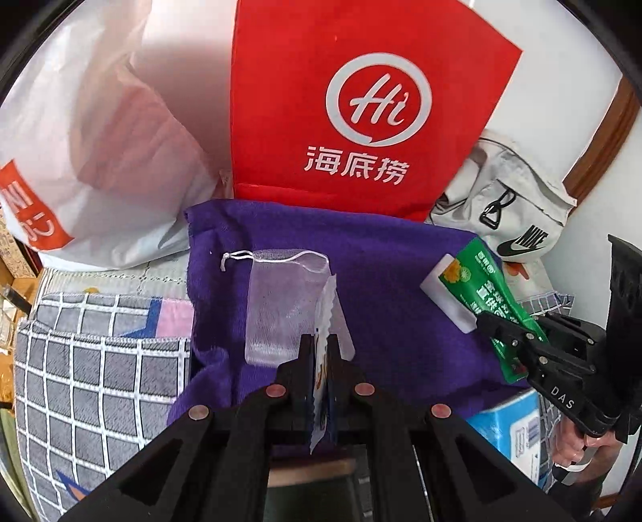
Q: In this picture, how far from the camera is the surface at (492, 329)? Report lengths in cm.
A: 15.4 cm.
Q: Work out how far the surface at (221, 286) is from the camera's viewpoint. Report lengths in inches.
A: 7.8 in.
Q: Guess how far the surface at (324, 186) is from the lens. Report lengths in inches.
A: 8.8 in.
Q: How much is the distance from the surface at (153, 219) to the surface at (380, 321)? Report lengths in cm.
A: 22.2 cm.
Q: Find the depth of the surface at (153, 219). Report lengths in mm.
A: 164 mm.
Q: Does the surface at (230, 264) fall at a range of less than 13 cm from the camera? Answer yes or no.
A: No.
